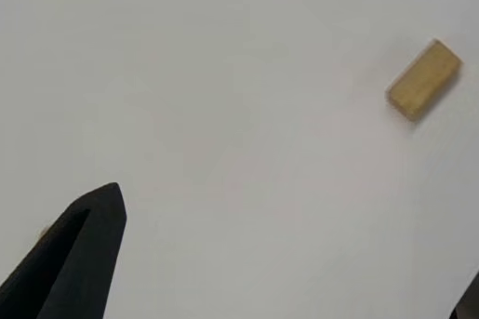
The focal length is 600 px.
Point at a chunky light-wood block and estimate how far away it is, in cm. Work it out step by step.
Location: (419, 83)
Endpoints: (398, 110), (449, 50)
Span in pixels = sqrt((449 - 398)^2 + (110 - 50)^2) = 79 px
True span: about 6.5 cm
Distance from the camera = focal length * true span / span in pixels = 600 * 6.5 / 79 = 49.4 cm
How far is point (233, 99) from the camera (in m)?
0.536
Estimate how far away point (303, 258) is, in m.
0.523
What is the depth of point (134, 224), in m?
0.547
